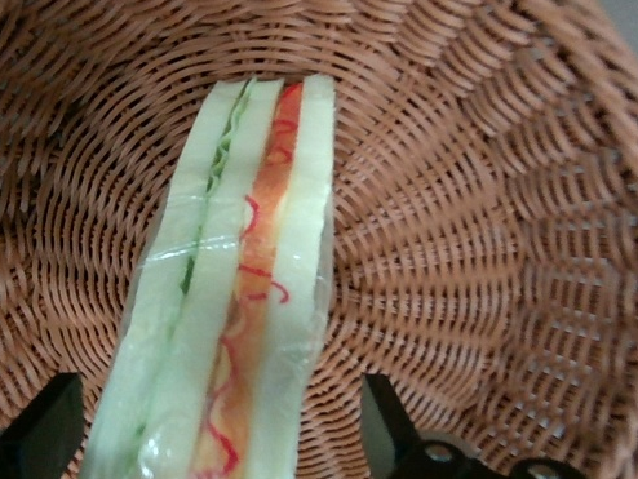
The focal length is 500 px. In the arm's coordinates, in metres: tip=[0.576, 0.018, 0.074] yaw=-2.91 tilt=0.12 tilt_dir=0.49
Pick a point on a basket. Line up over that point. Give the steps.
Basket: pixel (505, 174)
Where the gripper would land: (225, 383)
Error right in the image: about 0.103 m
Error up in the image: about 0.063 m
Image right, in the arm's axes = (cos(yaw), sin(yaw)) = (cos(-2.91), sin(-2.91)) = (-0.973, -0.230)
Image up, in the arm's axes = (-sin(yaw), cos(yaw)) = (0.230, -0.973)
Move = error right * image right + error up * image up = 0.103 * (-0.973, -0.230) + 0.063 * (0.230, -0.973) = (-0.086, -0.085) m
Goal = tip + move = (0.576, 0.018) + (-0.086, -0.085) = (0.490, -0.067) m
Distance to move = sqrt((-0.086)^2 + (-0.085)^2) = 0.121 m
Lined up already (within 0.02 m)? 0.121 >= 0.02, so no
